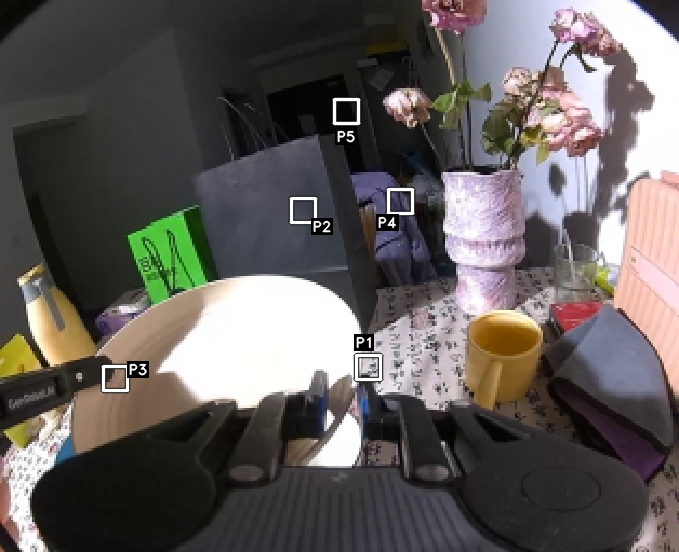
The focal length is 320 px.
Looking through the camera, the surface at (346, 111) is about 3.844 metres away.
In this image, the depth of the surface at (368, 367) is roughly 0.465 metres.
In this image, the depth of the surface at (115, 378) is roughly 0.170 metres.
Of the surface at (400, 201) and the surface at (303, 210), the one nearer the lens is the surface at (303, 210).
